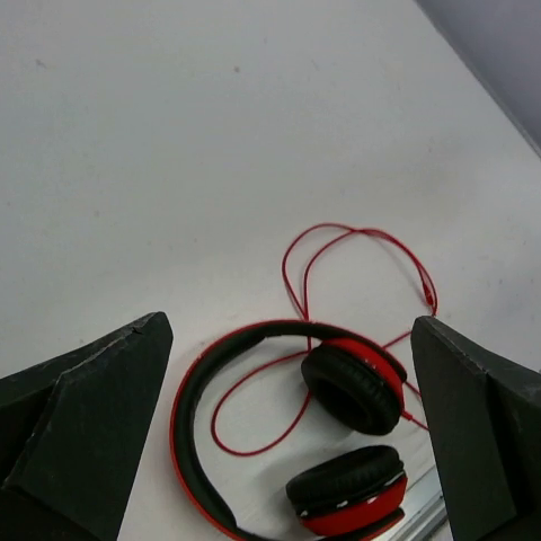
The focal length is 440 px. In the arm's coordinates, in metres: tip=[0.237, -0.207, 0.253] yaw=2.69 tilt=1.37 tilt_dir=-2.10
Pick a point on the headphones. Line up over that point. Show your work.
Headphones: pixel (349, 496)
Where the gripper would land: (194, 420)
Gap right in the image ≈ 0.103 m
Gap up in the image ≈ -0.050 m
Image right, in the arm's axes = (cos(yaw), sin(yaw)) = (cos(2.69), sin(2.69)) = (-0.900, 0.436)
Image up, in the arm's axes = (-sin(yaw), cos(yaw)) = (-0.436, -0.900)
Move = gap right × image right + gap up × image up = 0.103 × (-0.900, 0.436) + (-0.050) × (-0.436, -0.900) = (-0.071, 0.090) m
Target = tip + move = (0.237, -0.207) + (-0.071, 0.090) = (0.166, -0.117) m
Length of the move = √((-0.071)² + 0.090²) = 0.115 m
Lined up before moving (within 0.02 m)? 0.115 ≥ 0.02, so no
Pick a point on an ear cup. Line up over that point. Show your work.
Ear cup: pixel (347, 388)
Where the gripper would land: (194, 420)
Gap right in the image ≈ 0.105 m
Gap up in the image ≈ 0.024 m
Image right, in the arm's axes = (cos(yaw), sin(yaw)) = (cos(2.69), sin(2.69)) = (-0.900, 0.436)
Image up, in the arm's axes = (-sin(yaw), cos(yaw)) = (-0.436, -0.900)
Move = gap right × image right + gap up × image up = 0.105 × (-0.900, 0.436) + 0.024 × (-0.436, -0.900) = (-0.105, 0.024) m
Target = tip + move = (0.237, -0.207) + (-0.105, 0.024) = (0.132, -0.183) m
Length of the move = √((-0.105)² + 0.024²) = 0.108 m
Lined up before moving (within 0.02 m)? 0.108 ≥ 0.02, so no
